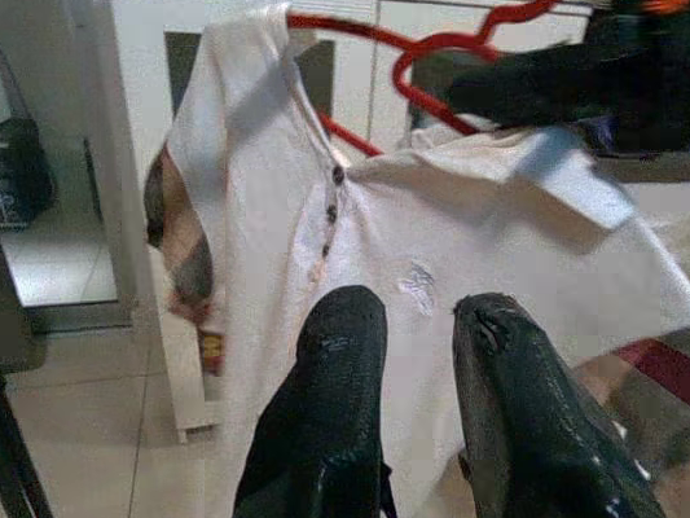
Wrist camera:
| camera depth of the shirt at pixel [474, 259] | 28 cm |
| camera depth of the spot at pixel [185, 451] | 105 cm |
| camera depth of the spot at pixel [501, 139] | 23 cm |
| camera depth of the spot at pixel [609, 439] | 6 cm |
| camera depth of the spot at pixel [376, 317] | 8 cm |
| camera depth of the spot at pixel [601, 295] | 24 cm |
